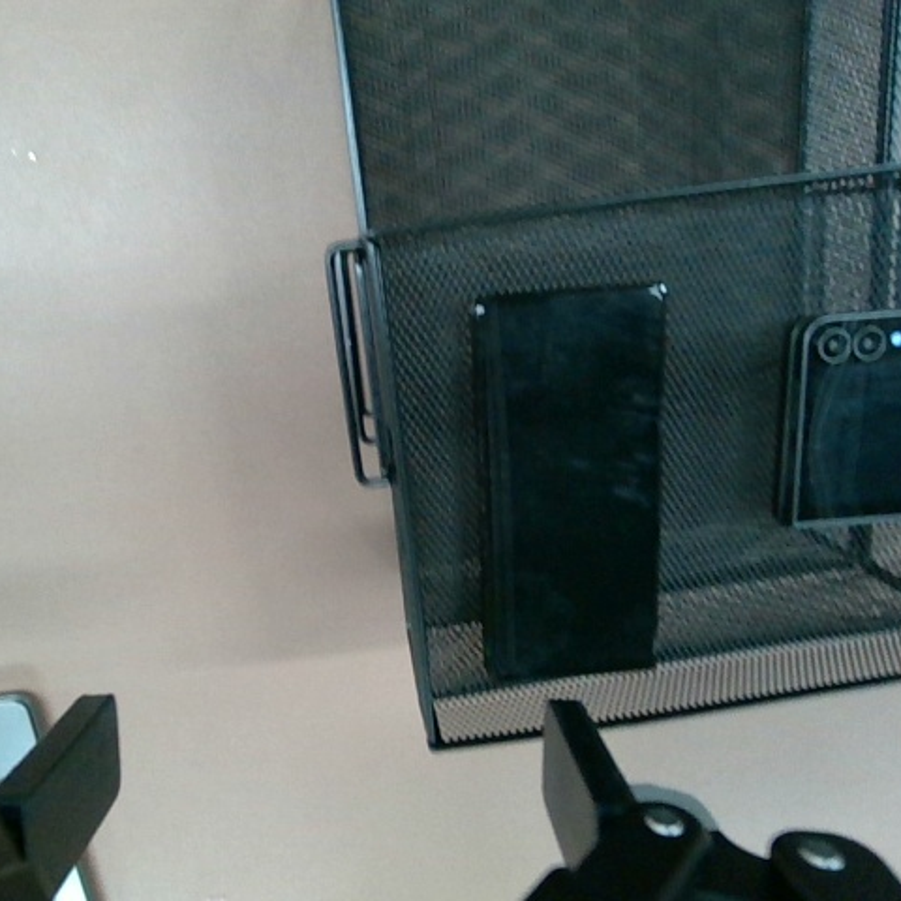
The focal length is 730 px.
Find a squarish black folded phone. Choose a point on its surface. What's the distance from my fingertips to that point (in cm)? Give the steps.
Where the fingertips would meet: pixel (337, 717), depth ≈ 16.4 cm
Squarish black folded phone: pixel (892, 419), depth ≈ 27.4 cm
Ahead = object depth − fingertip depth = 27.4 − 16.4 = 11.0 cm
Right of the fingertips ≈ 20.4 cm
Down from the fingertips ≈ -7.3 cm
Distance = √(ahead² + right² + down²) = √(11.0² + 20.4² + (-7.3)²) = 24.3 cm
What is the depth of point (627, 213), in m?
0.26
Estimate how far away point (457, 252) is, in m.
0.25
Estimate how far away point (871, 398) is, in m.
0.27
